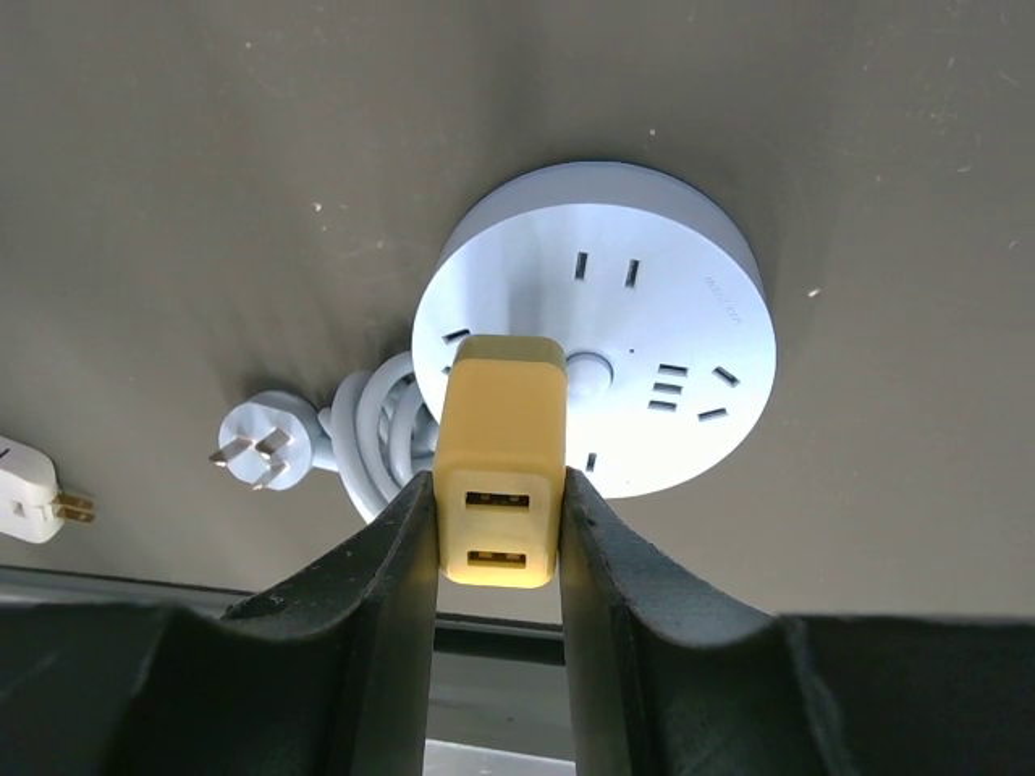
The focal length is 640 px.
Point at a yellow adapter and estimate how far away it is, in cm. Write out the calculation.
Position in the image: (505, 413)
Endpoints: (493, 586), (505, 336)
Span in the image = √((505 − 493)² + (586 − 336)²) = 250 px
Real span ≈ 5.6 cm
Distance from the camera = focal length × real span / span in the image = 640 × 5.6 / 250 = 14.3 cm
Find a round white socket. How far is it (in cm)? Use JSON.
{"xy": [608, 259], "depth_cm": 15.6}
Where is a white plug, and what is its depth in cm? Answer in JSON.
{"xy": [34, 508], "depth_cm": 31.5}
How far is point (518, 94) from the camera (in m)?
0.161
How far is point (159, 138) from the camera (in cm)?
18.6
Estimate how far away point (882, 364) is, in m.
0.193
